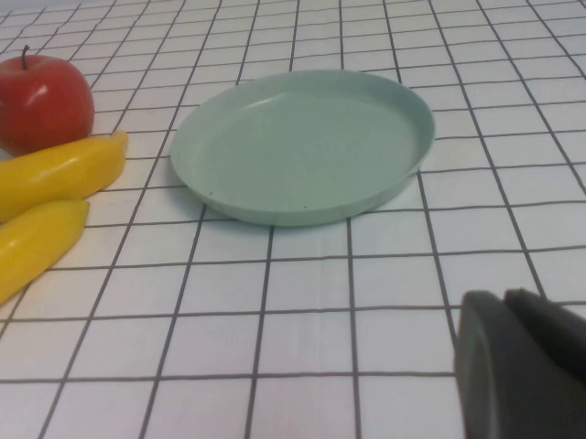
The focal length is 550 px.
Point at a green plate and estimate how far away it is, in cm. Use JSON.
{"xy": [298, 148], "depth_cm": 42.3}
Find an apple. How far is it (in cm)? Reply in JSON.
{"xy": [46, 95], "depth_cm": 41.5}
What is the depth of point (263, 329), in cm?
29.7
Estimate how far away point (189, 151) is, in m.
0.422
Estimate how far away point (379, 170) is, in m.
0.390
